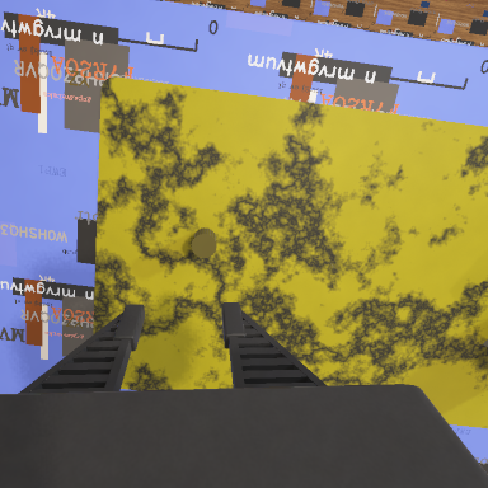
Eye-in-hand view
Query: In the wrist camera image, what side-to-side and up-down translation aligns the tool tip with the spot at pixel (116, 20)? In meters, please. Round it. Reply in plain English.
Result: 0.05 m to the left and 0.14 m up to line up with the spot at pixel (116, 20).
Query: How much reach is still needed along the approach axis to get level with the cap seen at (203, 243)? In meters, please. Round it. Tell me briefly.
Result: Around 0.09 m forward.
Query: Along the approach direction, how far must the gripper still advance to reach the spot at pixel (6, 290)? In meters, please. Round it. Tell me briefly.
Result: Something like 0.12 m.
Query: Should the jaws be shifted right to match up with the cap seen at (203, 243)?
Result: yes
